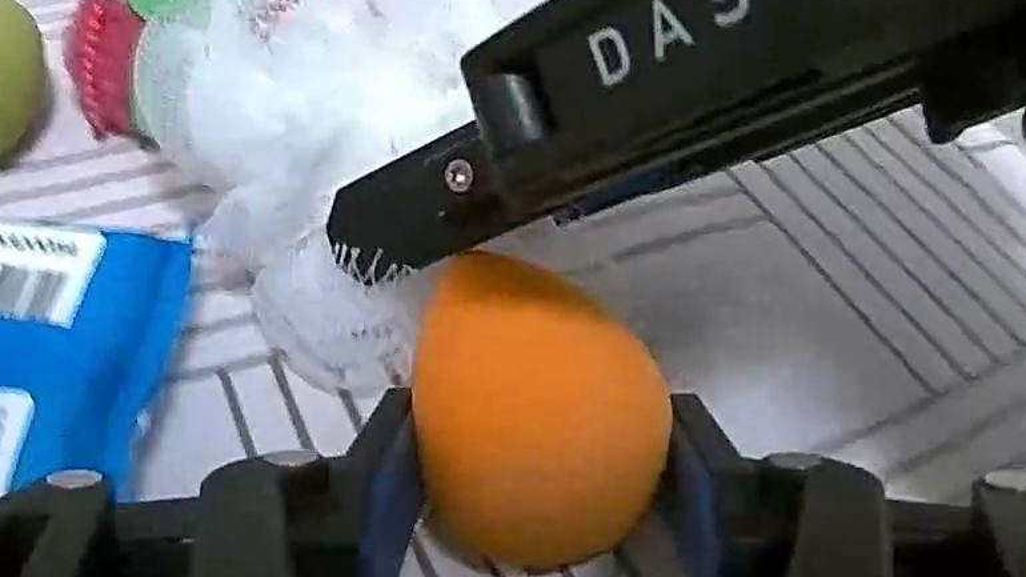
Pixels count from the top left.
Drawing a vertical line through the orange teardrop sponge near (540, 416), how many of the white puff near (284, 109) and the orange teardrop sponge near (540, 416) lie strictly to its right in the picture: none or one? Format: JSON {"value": "none"}
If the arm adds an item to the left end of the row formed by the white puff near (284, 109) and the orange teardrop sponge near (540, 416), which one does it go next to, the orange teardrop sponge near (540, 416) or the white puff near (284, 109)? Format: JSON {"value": "the white puff"}
